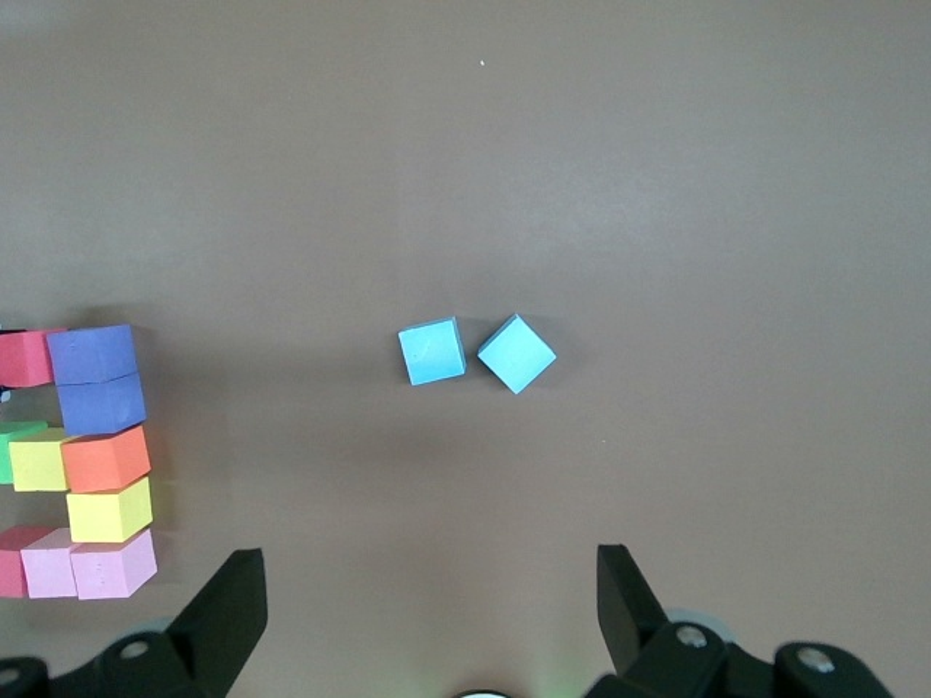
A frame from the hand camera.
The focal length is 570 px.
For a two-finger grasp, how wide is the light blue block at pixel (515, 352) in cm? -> 6.0 cm
